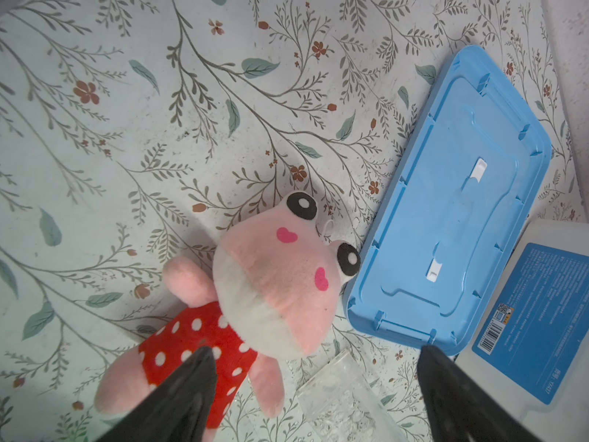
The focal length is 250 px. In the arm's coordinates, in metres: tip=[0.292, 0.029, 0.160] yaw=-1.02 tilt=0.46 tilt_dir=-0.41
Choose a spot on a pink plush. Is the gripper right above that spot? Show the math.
Pink plush: at (258, 314)
Spot straight below the gripper: (273, 277)
Offset right in the image ≈ -0.011 m
Offset up in the image ≈ -0.024 m
Image right, in the arm's axes = (cos(yaw), sin(yaw)) = (cos(-1.02), sin(-1.02)) = (0.523, -0.852)
Image up, in the arm's axes = (-sin(yaw), cos(yaw)) = (0.852, 0.523)
Move = offset right × image right + offset up × image up = -0.011 × (0.523, -0.852) + (-0.024) × (0.852, 0.523) = (-0.026, -0.003) m
Goal = tip + move = (0.292, 0.029) + (-0.026, -0.003) = (0.266, 0.026) m
Length of the move = √((-0.026)² + (-0.003)²) = 0.026 m
Lined up (within 0.02 m)? 0.026 ≥ 0.02, so no
